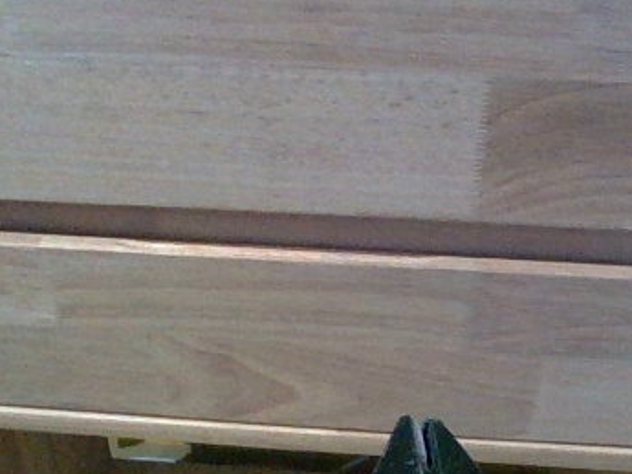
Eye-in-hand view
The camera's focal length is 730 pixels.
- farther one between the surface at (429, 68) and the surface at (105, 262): surface at (105, 262)
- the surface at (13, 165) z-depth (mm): 415
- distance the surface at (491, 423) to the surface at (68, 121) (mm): 312
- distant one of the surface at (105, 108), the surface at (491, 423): surface at (491, 423)
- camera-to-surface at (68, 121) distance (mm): 398
